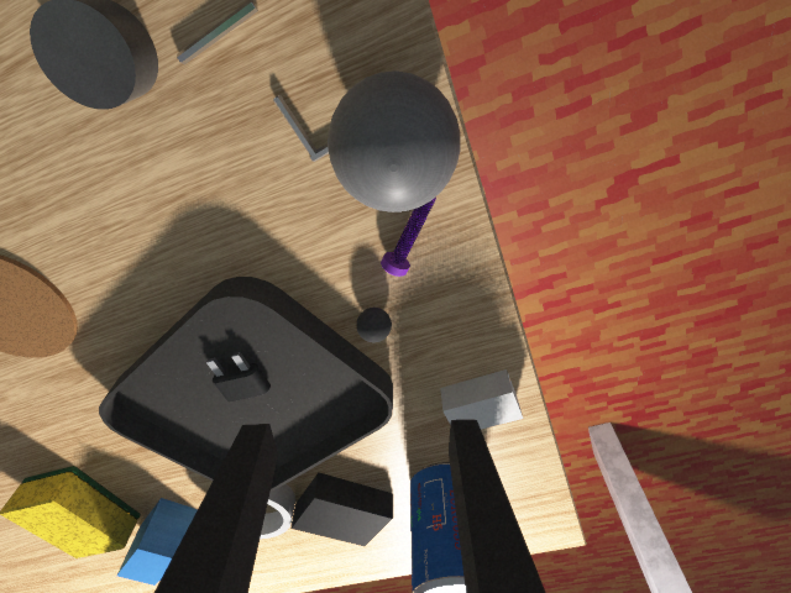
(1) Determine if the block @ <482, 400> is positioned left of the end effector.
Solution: No.
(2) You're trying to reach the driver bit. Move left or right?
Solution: Left.
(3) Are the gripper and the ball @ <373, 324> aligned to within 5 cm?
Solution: No.
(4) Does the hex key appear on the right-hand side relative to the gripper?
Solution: No.
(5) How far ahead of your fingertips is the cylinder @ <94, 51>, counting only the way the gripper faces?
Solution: 15.6 cm.
